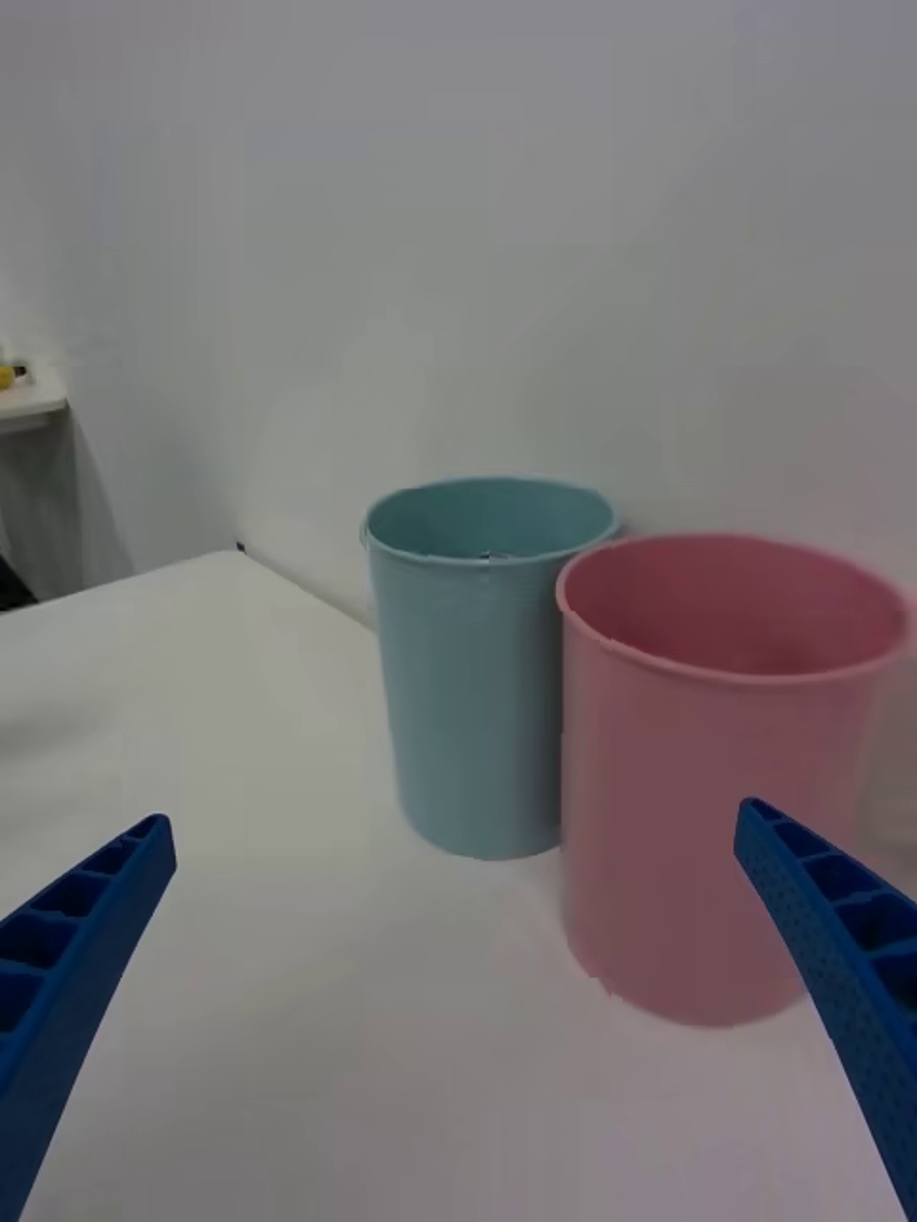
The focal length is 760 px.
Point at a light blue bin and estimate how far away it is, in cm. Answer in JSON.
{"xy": [488, 669], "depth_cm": 44.0}
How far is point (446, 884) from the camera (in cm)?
49.4
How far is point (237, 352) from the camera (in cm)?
89.0
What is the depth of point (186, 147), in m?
0.835
